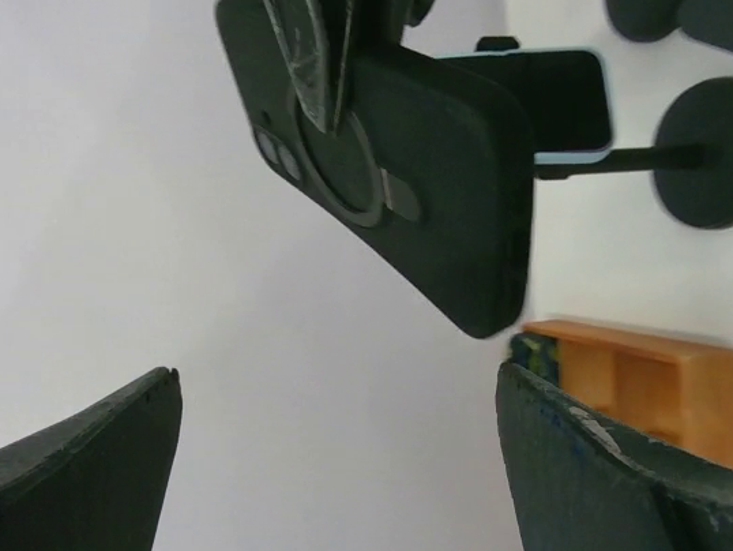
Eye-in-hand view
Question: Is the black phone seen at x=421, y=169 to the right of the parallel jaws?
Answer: yes

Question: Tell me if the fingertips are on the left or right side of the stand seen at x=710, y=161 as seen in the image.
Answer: left

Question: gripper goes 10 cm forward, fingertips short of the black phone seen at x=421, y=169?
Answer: no

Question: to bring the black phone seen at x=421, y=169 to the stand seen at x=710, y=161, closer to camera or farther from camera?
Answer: farther

